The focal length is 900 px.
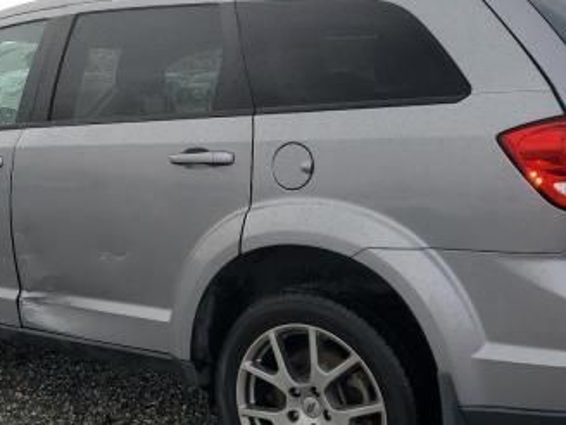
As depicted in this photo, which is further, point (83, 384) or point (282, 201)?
point (83, 384)

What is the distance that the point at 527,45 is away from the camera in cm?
272

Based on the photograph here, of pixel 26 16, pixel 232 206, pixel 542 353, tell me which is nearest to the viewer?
pixel 542 353

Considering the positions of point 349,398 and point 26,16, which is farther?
point 26,16

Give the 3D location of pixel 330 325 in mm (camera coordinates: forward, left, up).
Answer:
(2855, -150, -360)

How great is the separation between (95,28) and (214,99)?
757mm

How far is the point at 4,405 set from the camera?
4.02 m

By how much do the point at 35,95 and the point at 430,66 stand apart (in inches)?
68.3

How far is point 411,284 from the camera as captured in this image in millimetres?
2707

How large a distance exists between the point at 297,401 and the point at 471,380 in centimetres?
63

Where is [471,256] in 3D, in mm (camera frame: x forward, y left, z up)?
(2643, -549, -129)

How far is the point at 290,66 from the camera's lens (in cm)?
307

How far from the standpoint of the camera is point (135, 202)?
327 centimetres

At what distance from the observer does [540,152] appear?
2.57 m

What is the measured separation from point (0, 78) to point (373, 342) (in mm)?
2156

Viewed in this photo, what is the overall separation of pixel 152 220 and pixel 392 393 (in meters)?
1.07

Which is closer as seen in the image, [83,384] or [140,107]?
[140,107]

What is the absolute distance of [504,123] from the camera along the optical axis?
263cm

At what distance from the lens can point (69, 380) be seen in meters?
4.33

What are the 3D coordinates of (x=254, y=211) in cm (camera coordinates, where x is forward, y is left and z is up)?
(299, 10, 0)

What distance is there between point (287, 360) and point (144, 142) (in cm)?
96

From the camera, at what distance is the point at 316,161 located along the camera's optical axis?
290 cm

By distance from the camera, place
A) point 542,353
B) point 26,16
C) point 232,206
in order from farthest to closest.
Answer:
point 26,16 → point 232,206 → point 542,353
